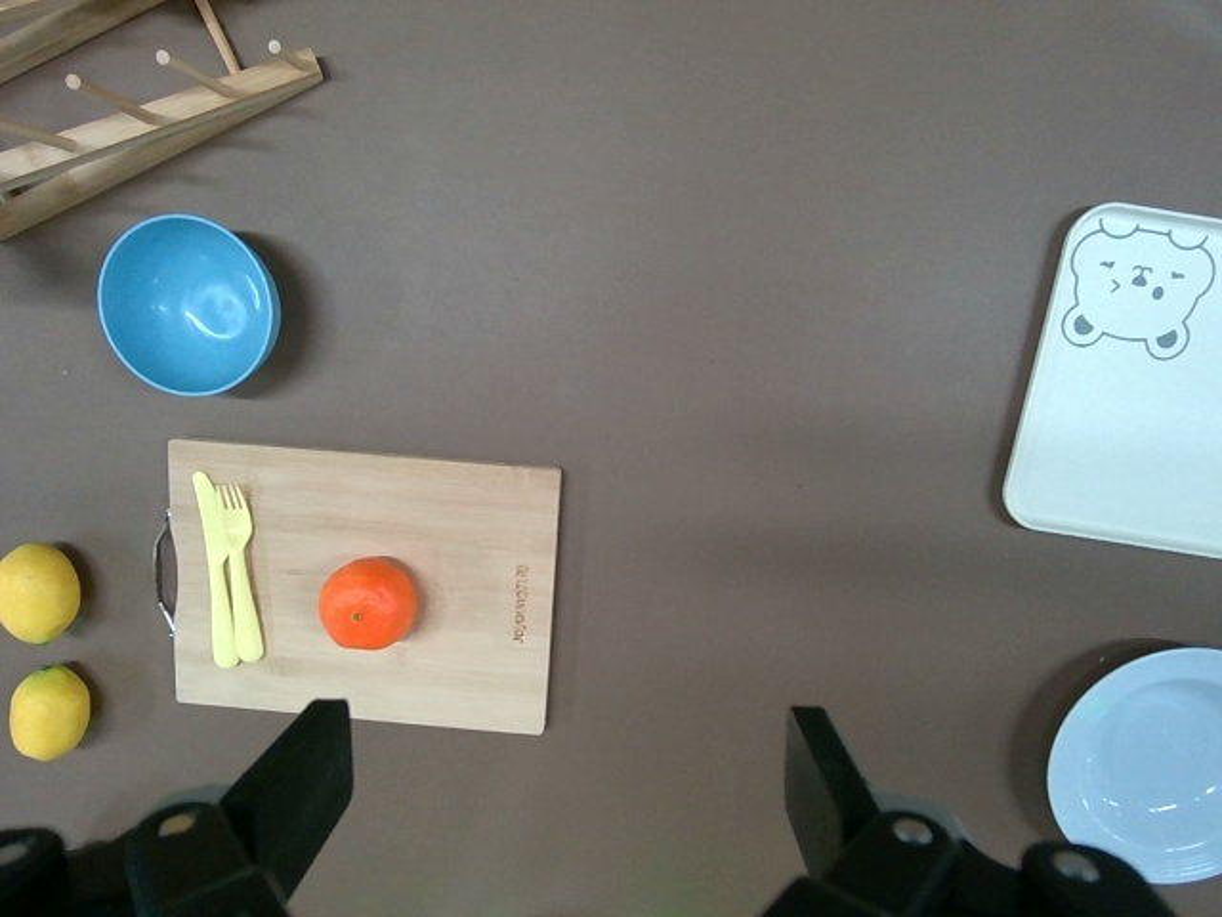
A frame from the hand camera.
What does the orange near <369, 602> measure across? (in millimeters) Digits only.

79

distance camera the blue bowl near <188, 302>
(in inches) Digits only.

23.2

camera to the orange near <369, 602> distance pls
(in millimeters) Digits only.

580

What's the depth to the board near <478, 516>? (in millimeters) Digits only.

621

